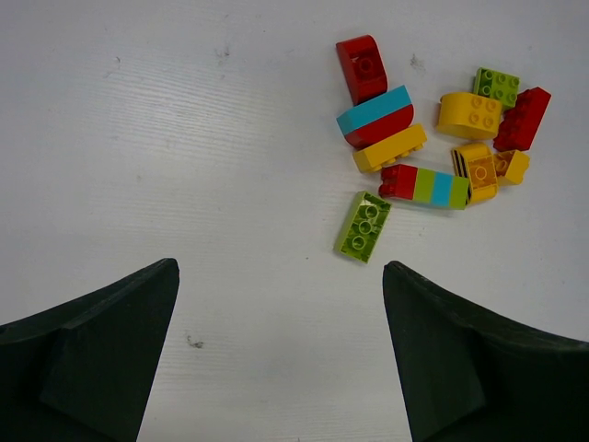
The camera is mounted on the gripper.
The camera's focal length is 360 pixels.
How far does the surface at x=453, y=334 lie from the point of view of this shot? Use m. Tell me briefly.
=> Somewhere near 0.084 m.
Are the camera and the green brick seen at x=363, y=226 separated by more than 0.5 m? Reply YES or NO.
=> NO.
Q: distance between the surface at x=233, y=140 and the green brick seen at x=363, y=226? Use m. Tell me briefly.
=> 0.149 m
